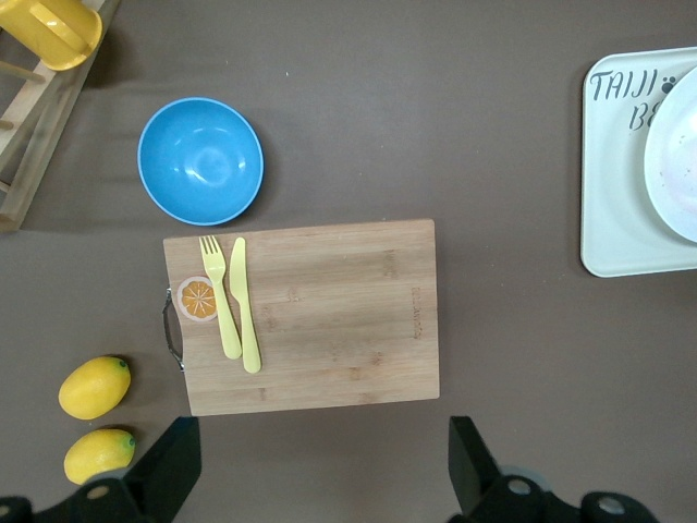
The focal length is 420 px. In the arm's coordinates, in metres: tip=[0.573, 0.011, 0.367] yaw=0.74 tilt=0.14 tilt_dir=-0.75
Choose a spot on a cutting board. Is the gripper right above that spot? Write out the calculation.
Cutting board: pixel (316, 316)
Going straight down, the gripper lands at: (339, 251)
Gap right in the picture ≈ -0.032 m
Gap up in the picture ≈ -0.082 m
Picture right, in the arm's axes = (cos(yaw), sin(yaw)) = (cos(0.74), sin(0.74)) = (0.738, 0.674)
Picture up, in the arm's axes = (-sin(yaw), cos(yaw)) = (-0.674, 0.738)
Move = gap right × picture right + gap up × picture up = -0.032 × (0.738, 0.674) + (-0.082) × (-0.674, 0.738) = (0.032, -0.082) m
New position = tip + move = (0.573, 0.011) + (0.032, -0.082) = (0.605, -0.071) m
Distance to move = √(0.032² + (-0.082)²) = 0.088 m
Lined up (within 0.02 m)? 0.088 ≥ 0.02, so no
